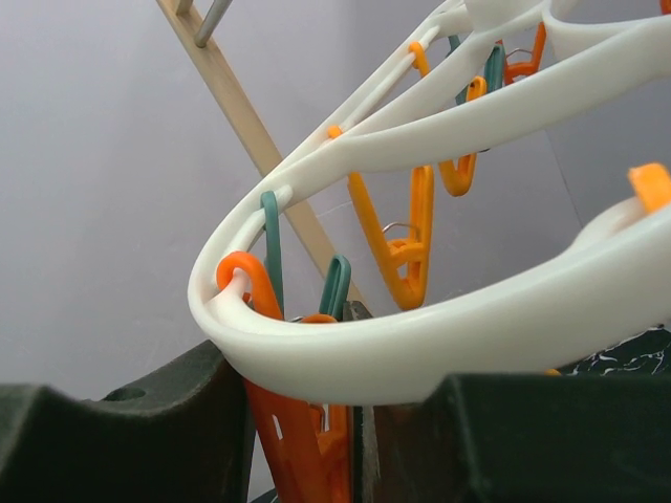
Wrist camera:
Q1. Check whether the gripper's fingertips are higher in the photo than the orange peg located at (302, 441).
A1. yes

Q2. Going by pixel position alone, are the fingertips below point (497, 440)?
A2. no

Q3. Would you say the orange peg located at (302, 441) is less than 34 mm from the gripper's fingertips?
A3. no

